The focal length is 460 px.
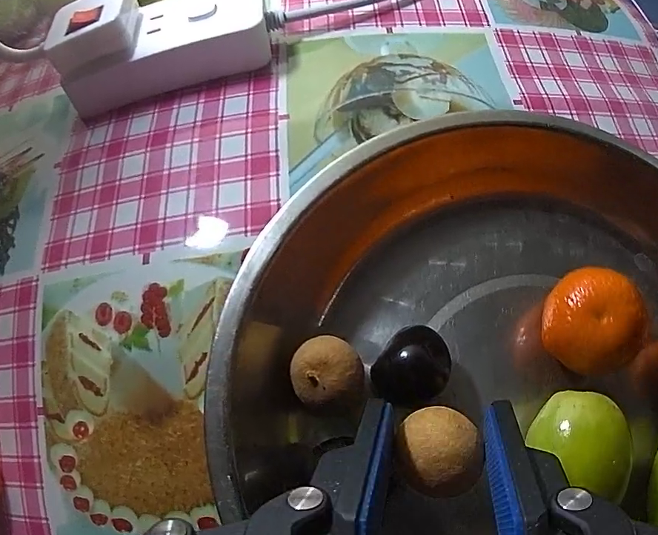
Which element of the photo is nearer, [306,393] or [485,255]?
[306,393]

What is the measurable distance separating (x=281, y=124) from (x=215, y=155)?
1.33 inches

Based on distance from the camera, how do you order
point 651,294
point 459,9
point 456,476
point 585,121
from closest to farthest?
point 456,476
point 651,294
point 585,121
point 459,9

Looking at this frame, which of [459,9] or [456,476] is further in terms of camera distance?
[459,9]

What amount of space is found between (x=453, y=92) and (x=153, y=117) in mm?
153

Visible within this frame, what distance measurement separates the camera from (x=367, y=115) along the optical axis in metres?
0.205

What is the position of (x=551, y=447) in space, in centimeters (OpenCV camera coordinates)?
(6.6, 5.5, 11.8)

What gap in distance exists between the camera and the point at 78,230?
0.193 meters

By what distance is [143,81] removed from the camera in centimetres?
20.9

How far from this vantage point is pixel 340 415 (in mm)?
150

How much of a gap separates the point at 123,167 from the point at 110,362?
0.304 feet

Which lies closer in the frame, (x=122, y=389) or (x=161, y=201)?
(x=122, y=389)

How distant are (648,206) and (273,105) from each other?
0.593 ft

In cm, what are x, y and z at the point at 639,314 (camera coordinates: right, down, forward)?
(10.5, 1.6, 12.9)

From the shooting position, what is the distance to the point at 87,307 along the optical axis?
17.8 centimetres

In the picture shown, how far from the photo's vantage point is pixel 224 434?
12.5 cm

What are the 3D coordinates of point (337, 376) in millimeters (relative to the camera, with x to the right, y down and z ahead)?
(2, 34, 140)

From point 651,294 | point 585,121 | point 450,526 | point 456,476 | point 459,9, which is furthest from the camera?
point 459,9

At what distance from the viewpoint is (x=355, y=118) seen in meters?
0.205

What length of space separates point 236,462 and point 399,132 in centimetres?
12.5

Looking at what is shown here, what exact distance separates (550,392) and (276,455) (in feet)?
0.339

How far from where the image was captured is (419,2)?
0.774 ft

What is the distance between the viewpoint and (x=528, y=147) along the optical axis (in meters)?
0.167
